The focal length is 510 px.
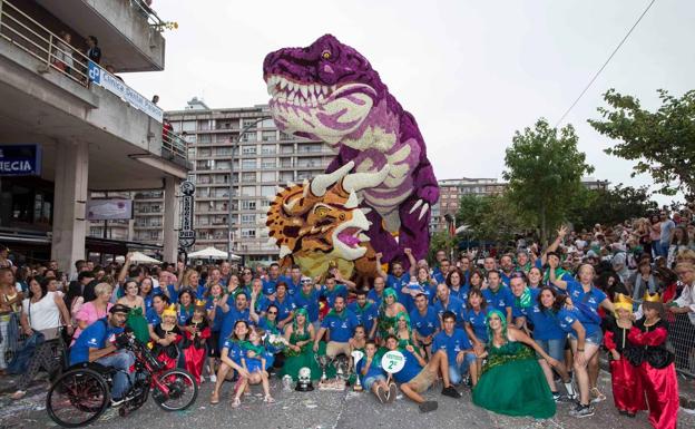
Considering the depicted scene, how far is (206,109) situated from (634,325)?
235 ft

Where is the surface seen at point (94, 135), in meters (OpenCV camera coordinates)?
(-6.65, -2.08, 13.27)

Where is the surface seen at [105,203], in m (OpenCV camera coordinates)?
(-7.56, -0.35, 15.77)

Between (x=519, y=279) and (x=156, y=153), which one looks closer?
(x=519, y=279)

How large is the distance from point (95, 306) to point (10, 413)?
4.58 feet

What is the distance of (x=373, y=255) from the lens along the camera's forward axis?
9.86 m

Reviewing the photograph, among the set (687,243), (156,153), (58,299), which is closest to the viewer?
(58,299)

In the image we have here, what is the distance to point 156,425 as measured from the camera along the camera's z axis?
5148 mm

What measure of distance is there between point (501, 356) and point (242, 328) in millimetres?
3140

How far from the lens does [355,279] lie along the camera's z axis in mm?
9906

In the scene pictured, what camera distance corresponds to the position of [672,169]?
12.4 meters

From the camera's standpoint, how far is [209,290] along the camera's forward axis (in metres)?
7.94

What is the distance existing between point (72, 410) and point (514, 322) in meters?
5.41

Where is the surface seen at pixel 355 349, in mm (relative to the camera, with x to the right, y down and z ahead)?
(114, 1847, 6926)

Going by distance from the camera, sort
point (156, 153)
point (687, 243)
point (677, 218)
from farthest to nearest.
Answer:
point (156, 153), point (677, 218), point (687, 243)

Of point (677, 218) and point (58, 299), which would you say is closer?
point (58, 299)

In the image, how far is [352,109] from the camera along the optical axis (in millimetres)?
9312

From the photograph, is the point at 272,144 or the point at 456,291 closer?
the point at 456,291

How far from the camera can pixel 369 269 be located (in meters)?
9.80

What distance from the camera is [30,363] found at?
6508 mm

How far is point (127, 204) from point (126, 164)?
1.63 meters

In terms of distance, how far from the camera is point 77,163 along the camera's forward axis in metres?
13.5

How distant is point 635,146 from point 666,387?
915cm
